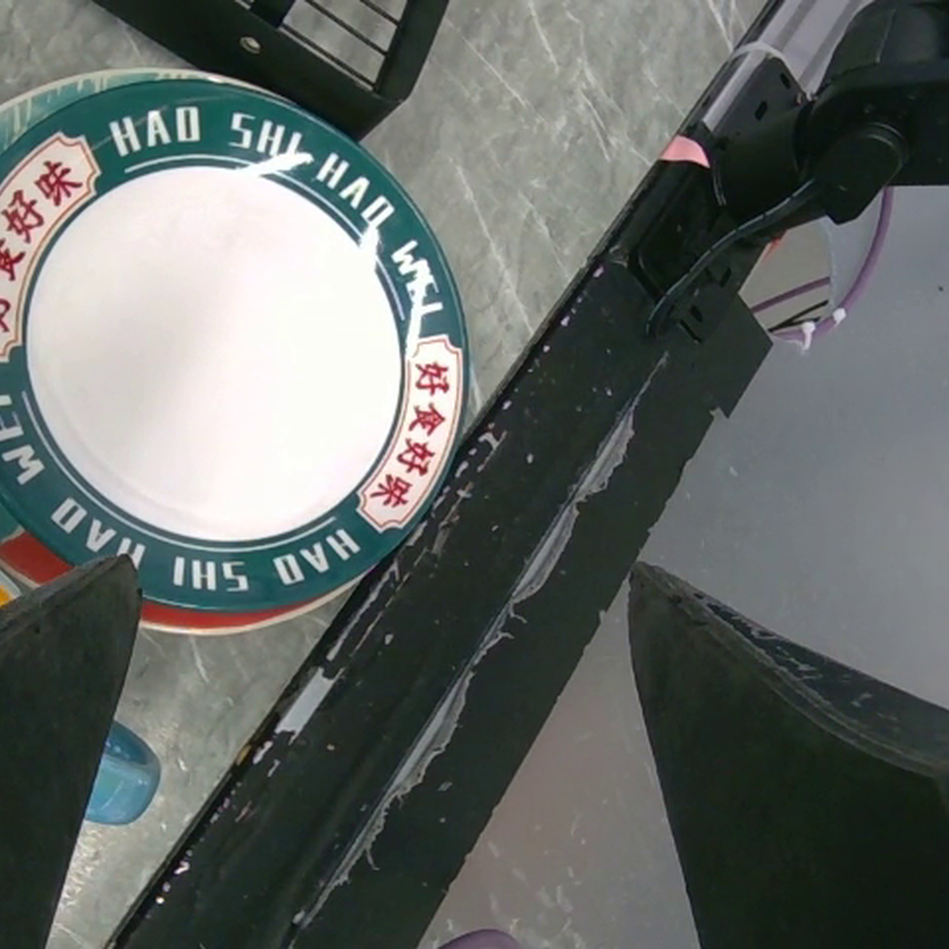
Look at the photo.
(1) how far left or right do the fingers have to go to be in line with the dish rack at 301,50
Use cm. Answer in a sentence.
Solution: The lateral shift required before the jaws line up with the dish rack at 301,50 is 3.9 cm to the left.
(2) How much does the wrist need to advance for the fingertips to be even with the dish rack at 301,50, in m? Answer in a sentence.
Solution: The remaining forward travel before the fingers are even with the dish rack at 301,50 is 0.248 m.
